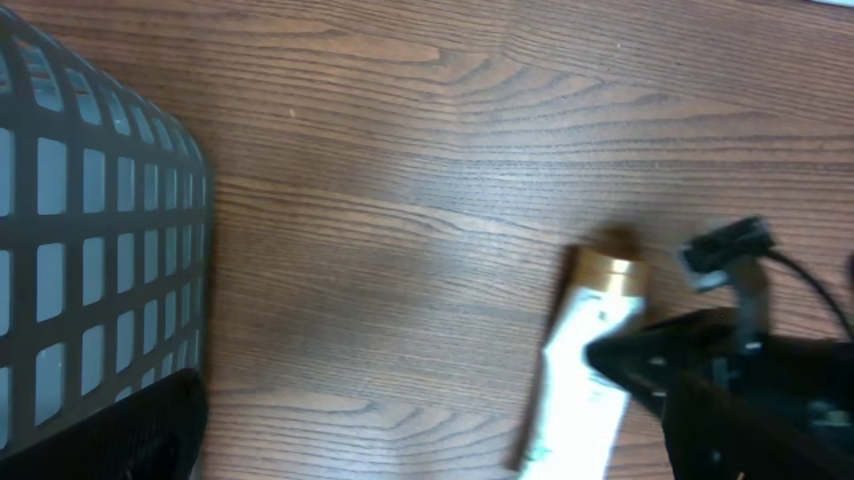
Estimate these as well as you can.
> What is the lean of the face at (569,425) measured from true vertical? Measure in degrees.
68
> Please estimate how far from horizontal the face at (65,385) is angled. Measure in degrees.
84
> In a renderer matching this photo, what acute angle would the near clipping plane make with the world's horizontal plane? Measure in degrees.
5
